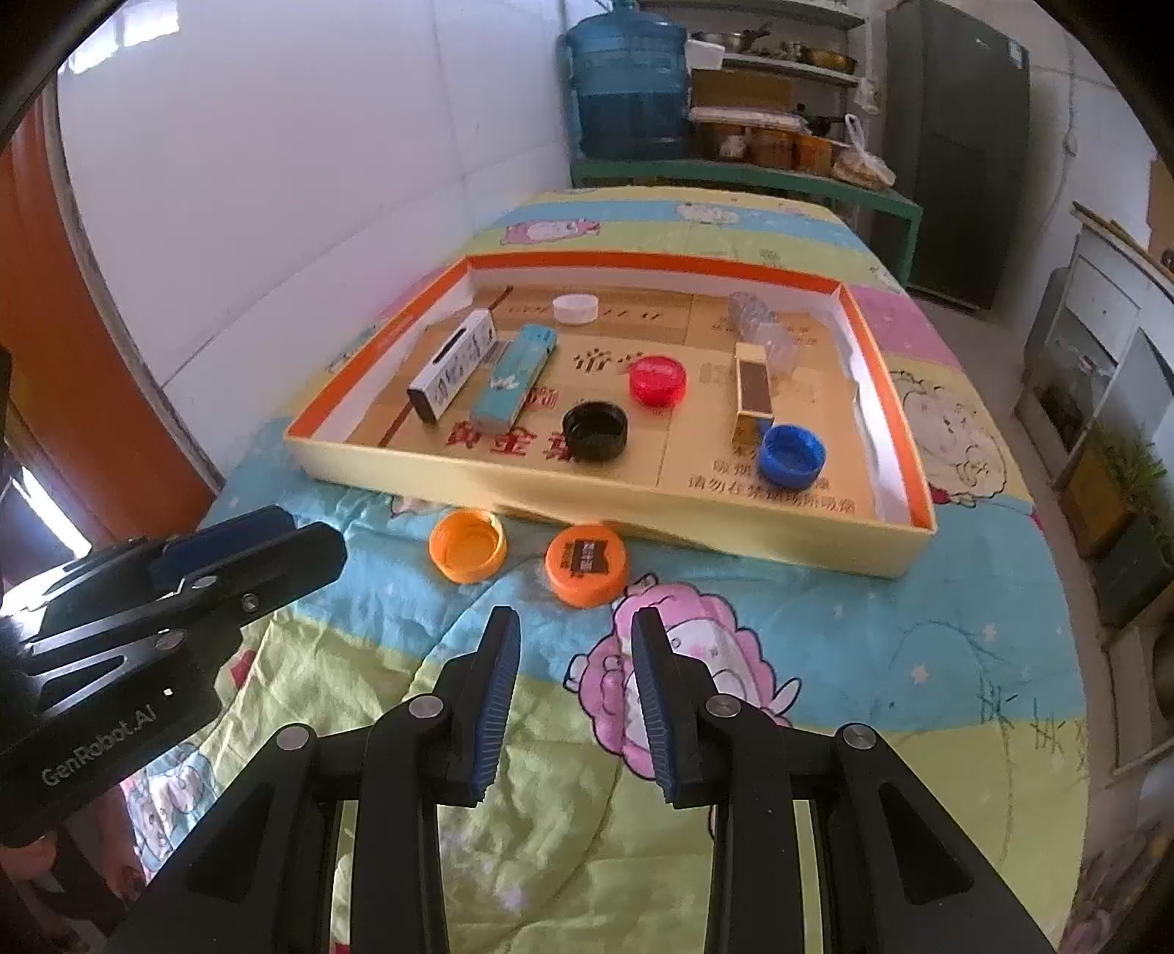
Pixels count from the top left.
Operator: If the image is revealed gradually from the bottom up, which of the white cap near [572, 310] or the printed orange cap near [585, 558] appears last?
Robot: the white cap
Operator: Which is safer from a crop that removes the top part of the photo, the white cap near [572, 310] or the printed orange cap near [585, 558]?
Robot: the printed orange cap
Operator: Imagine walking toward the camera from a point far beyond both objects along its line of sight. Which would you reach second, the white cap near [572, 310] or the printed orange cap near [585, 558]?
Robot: the printed orange cap
